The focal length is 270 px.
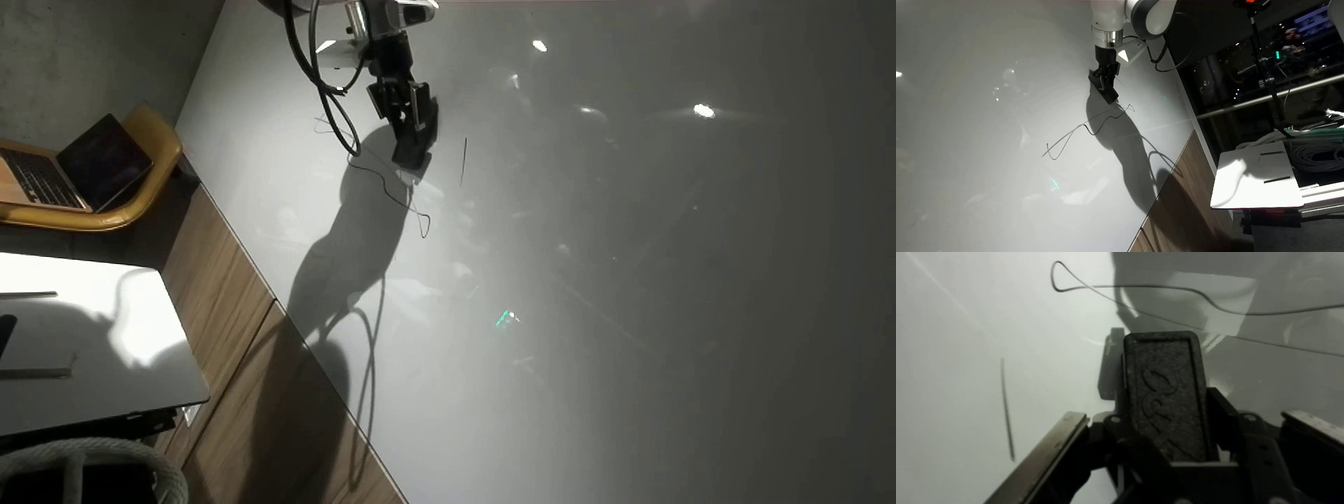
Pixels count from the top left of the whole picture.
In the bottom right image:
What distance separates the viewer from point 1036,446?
4.02 inches

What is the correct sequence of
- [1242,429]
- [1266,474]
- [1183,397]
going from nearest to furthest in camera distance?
[1266,474], [1242,429], [1183,397]

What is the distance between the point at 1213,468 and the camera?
0.309 feet

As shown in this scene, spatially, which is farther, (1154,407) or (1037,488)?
(1154,407)

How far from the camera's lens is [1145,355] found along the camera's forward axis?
0.551 feet

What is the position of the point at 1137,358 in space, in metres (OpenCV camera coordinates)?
(0.011, -0.012, 0.167)

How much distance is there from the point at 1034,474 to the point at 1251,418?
9.8cm

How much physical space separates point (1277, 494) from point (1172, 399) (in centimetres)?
8.7

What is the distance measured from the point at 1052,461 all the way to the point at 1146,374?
85mm

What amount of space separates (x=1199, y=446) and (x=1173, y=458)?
15 mm

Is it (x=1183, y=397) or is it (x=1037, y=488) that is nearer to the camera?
(x=1037, y=488)

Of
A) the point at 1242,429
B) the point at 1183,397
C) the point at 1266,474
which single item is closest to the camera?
the point at 1266,474

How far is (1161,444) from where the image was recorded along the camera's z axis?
5.70 inches

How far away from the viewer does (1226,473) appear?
92 mm

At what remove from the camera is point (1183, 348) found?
0.559 feet

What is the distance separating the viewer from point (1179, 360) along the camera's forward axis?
0.167 meters

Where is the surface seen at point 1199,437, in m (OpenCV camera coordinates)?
(0.043, 0.033, 0.146)

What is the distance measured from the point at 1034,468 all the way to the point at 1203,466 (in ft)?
0.194

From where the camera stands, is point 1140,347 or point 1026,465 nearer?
point 1026,465

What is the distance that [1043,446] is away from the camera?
10.2 centimetres

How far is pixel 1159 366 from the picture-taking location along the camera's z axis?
0.541 ft

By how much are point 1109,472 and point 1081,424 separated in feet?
0.086

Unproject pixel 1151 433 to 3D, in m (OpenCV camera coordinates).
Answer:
(0.017, 0.031, 0.147)
